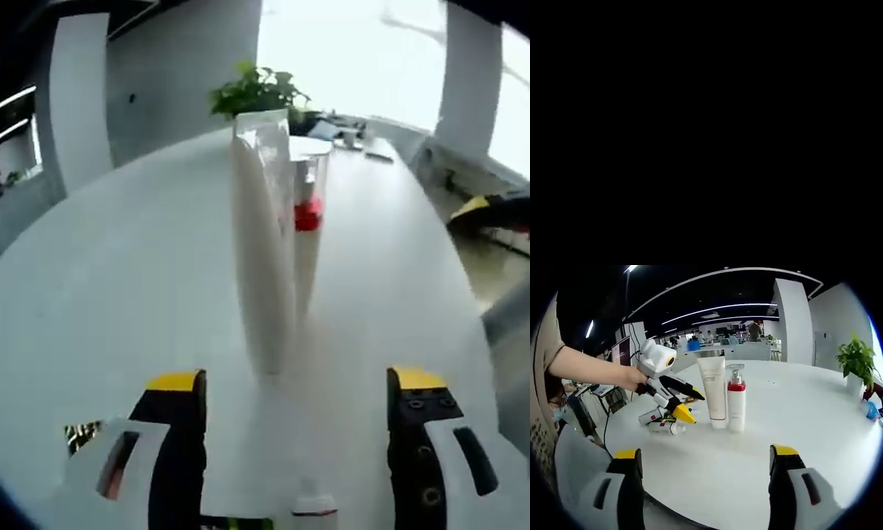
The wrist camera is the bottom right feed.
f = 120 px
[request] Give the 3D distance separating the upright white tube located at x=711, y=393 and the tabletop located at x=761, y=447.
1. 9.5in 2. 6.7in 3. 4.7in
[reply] 2
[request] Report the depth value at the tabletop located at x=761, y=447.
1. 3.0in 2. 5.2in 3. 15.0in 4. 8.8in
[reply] 4
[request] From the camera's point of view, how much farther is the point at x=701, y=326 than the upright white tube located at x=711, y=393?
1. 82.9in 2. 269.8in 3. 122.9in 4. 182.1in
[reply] 4
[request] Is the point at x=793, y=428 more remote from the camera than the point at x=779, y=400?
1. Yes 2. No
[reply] 2
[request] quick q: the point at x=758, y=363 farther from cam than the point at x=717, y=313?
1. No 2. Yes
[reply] 1
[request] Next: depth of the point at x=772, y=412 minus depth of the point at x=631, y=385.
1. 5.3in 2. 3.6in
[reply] 2
